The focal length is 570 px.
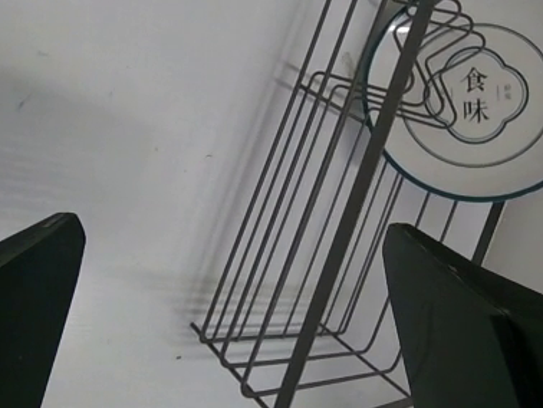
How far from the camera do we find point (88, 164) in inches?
12.13

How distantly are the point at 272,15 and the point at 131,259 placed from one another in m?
0.187

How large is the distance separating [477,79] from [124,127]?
0.932 feet

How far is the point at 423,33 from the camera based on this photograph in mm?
310

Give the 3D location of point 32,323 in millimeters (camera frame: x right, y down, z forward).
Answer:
(-51, 26, 120)

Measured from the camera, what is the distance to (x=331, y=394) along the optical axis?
0.644 metres

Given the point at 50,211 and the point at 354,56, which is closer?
the point at 50,211

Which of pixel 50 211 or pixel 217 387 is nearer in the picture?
pixel 50 211

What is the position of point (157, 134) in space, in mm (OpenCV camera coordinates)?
(-69, -42, 337)

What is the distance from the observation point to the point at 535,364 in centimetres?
7.3

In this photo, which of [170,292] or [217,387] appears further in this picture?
[217,387]

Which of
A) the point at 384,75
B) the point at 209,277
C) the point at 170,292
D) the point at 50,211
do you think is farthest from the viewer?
the point at 384,75

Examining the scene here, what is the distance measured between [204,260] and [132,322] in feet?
0.216

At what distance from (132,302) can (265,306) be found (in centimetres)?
14.4

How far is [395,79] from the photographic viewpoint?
314 millimetres

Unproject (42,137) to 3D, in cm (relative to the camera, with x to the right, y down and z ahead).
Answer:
(-11.7, -3.4, 28.2)

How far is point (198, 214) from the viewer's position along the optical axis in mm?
388

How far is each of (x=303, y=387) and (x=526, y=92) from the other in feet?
1.075

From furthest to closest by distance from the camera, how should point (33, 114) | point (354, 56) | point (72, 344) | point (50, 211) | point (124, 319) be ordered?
1. point (354, 56)
2. point (124, 319)
3. point (72, 344)
4. point (50, 211)
5. point (33, 114)

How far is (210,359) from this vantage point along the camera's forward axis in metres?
0.453

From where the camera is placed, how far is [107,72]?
29.7cm

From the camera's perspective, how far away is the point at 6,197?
0.279 metres

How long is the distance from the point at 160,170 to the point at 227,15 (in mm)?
106
